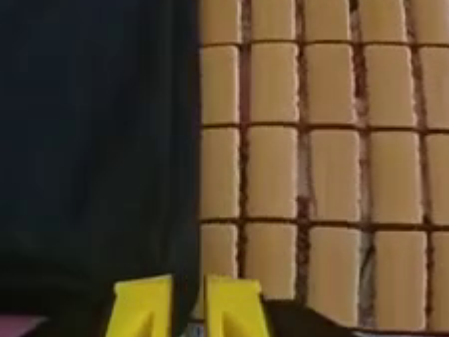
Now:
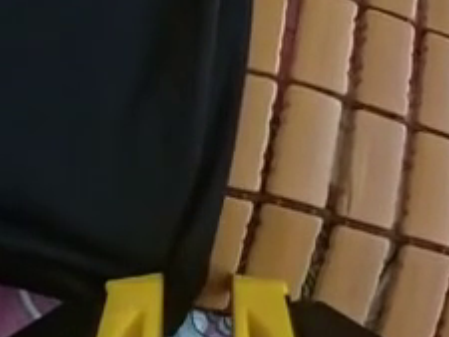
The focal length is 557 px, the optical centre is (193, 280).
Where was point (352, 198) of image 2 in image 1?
[318, 204]
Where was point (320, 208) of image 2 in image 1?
[292, 218]
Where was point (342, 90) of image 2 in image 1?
[294, 119]
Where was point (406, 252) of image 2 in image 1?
[379, 238]
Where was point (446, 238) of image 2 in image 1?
[416, 217]
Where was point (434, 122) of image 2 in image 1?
[385, 121]
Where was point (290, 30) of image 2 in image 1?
[243, 84]
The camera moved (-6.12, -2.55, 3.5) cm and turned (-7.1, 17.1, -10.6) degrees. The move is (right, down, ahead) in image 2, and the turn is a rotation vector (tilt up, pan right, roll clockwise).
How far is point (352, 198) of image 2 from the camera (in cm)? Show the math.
Same point in image 1: (318, 204)
Lens distortion: small
With the camera's turn undone = (318, 204) rotated by (7.1, -17.1, 10.6) degrees = (169, 144)
Parallax in x = 169 - 352 = -183 px
Pixels from centre = 169 - 193 = -24 px
Depth = (focal length * move right - pixels from centre * move ahead) / parallax = (557 * (-6.12) - (-24) * 3.5) / (-183) = (-3408.84 - (-84)) / (-183) = -3324.84 / (-183) = 18.2 cm
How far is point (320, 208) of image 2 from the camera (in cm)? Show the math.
Same point in image 1: (292, 218)
Lens distortion: small
With the camera's turn undone = (292, 218) rotated by (7.1, -17.1, 10.6) degrees = (142, 152)
Parallax in x = 142 - 320 = -178 px
Pixels from centre = 142 - 193 = -51 px
Depth = (focal length * move right - pixels from centre * move ahead) / parallax = (557 * (-6.12) - (-51) * 3.5) / (-178) = (-3408.84 - (-178.5)) / (-178) = -3230.34 / (-178) = 18.1 cm
